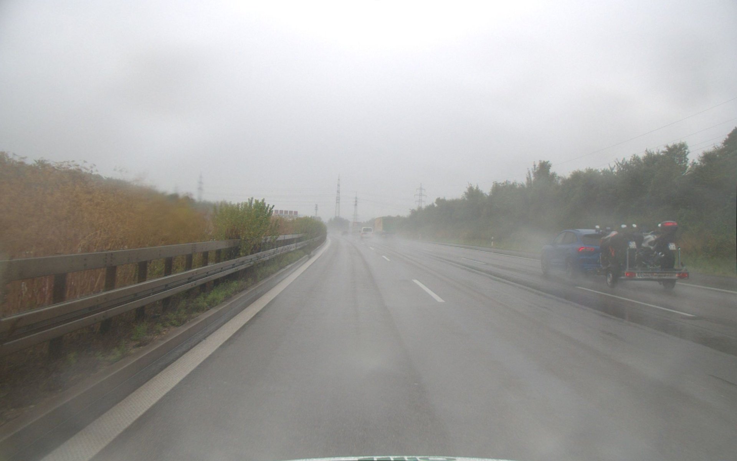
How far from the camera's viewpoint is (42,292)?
6808mm

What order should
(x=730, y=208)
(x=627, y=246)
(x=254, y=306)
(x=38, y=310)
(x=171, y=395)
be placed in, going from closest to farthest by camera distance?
(x=171, y=395) → (x=38, y=310) → (x=254, y=306) → (x=627, y=246) → (x=730, y=208)

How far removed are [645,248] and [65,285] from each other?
44.9ft

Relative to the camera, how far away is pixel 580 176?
5784 cm

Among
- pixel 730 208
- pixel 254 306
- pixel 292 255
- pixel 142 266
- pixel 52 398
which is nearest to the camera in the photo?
pixel 52 398

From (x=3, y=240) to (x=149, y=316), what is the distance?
3.74m

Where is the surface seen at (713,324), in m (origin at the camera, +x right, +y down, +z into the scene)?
(8.30, 2.29, 15.19)

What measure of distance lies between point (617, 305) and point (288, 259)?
13102 mm

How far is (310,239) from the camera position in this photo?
39815 mm

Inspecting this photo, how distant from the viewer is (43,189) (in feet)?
23.5

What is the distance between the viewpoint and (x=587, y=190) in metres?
52.5

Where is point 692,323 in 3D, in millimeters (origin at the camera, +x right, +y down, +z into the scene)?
(7803, 2265, 15211)

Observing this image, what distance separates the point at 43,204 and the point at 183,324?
8.75 feet

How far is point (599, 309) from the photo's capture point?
18720 millimetres

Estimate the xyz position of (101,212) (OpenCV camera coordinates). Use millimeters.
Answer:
(-3390, -174, 7702)

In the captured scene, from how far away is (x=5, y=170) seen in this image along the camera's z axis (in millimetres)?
6365

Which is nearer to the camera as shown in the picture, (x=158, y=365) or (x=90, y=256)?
(x=158, y=365)

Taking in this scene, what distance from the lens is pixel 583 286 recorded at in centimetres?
1722

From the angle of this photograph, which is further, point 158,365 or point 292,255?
point 292,255

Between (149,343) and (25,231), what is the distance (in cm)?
184

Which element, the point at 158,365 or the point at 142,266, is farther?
the point at 142,266

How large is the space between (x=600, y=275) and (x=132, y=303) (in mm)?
14513

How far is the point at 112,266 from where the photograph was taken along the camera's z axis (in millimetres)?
7550
